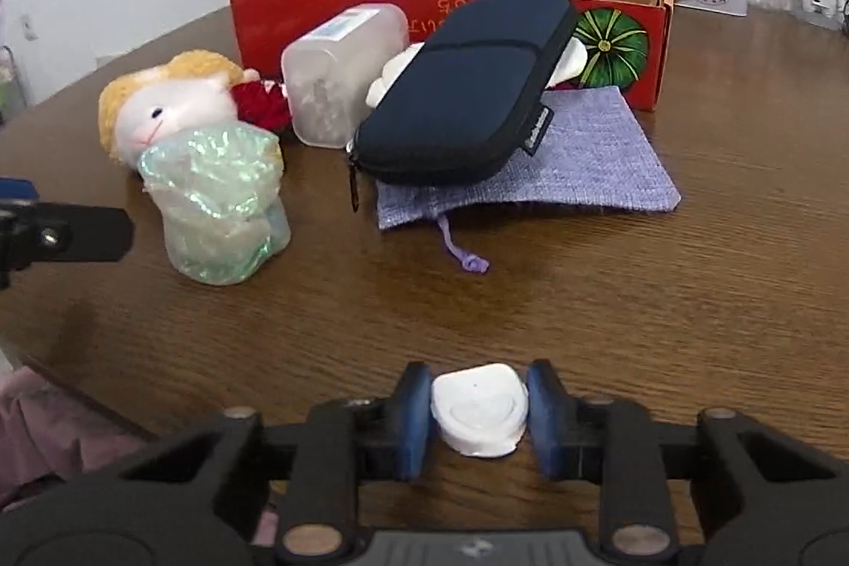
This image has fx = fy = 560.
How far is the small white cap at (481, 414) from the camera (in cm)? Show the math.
Real size ~ 2.6 cm
Opposite edges: (472, 367), (491, 458)
Size in the image = sqrt((491 - 472)**2 + (458 - 367)**2) = 93 px
Distance = focal length * real size / size in the image = 560 * 2.6 / 93 = 15.7 cm
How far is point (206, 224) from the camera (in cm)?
19.8
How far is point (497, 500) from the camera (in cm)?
14.4
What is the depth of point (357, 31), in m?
0.29
